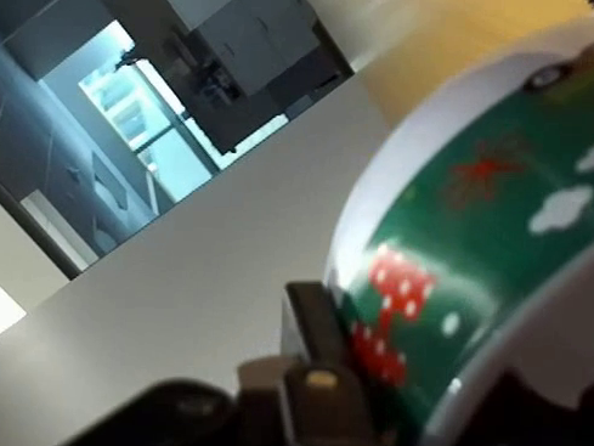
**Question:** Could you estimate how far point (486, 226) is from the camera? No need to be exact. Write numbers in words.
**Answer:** One hundred twenty-two millimetres.

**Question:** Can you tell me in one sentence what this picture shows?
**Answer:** A close-up of a rounded white object with a green band and red and white decorations, beside the dark fingers of a gripper, with a dim room behind.

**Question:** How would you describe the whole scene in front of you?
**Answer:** The view is tilted, with a shiny white and green item decorated in red and white on the right and dark gripper parts along the bottom. A plain pale surface runs across the middle. Beyond it is a dim room with a bright bluish window and some cabinets.

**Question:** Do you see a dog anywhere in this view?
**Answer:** No, there is no dog in view.

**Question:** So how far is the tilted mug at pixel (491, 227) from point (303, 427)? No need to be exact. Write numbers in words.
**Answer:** Thirty-six millimetres.

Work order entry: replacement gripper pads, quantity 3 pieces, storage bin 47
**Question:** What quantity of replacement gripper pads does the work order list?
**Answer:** The work order lists 3 pieces.

